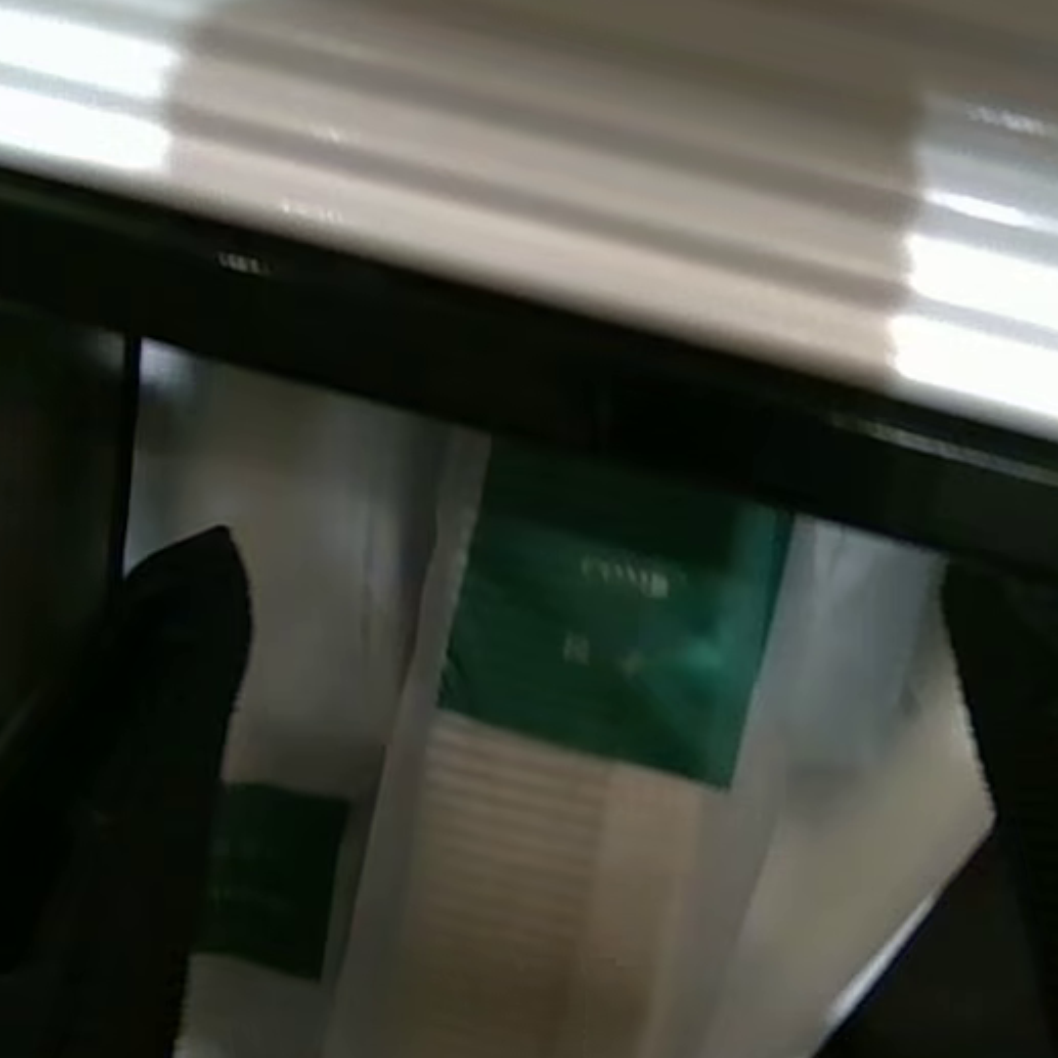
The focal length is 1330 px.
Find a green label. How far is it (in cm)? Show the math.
Position in the image: (623, 571)
Edges: (464, 579), (762, 651)
Apparent size = √((762 − 464)² + (651 − 579)²) = 307 px
Real size ≈ 2.7 cm
Depth = focal length × real size ÷ apparent size = 1330 × 2.7 ÷ 307 = 11.7 cm
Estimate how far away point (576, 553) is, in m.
0.115
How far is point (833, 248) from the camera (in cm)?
8.6
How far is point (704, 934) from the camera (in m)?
0.128
